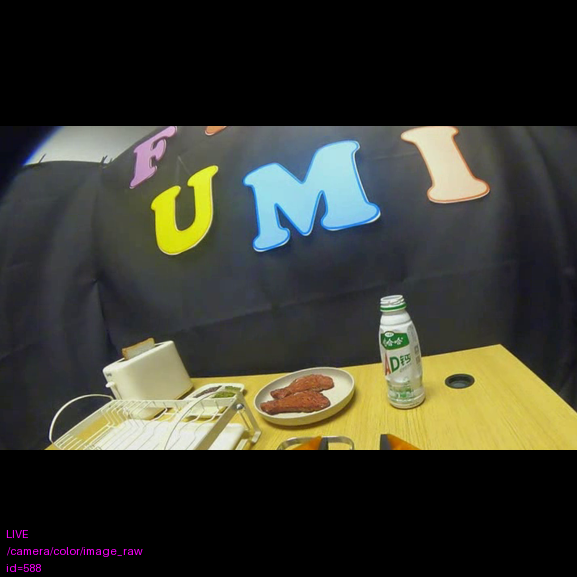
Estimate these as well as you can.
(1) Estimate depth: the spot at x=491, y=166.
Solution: 46.3 cm
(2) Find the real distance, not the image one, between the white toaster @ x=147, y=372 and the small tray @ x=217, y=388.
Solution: 19.5 cm
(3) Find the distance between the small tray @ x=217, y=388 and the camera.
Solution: 63.7 cm
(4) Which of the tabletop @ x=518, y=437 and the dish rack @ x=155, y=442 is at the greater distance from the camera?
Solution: The dish rack
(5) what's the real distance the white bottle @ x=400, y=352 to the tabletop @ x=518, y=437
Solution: 21.8 cm
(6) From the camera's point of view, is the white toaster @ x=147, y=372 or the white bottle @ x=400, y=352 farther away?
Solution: The white toaster
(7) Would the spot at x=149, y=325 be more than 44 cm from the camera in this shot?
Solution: Yes
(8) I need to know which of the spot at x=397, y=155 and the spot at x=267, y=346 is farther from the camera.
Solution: The spot at x=267, y=346
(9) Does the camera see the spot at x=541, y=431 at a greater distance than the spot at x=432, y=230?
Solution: No
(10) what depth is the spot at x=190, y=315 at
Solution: 83.0 cm
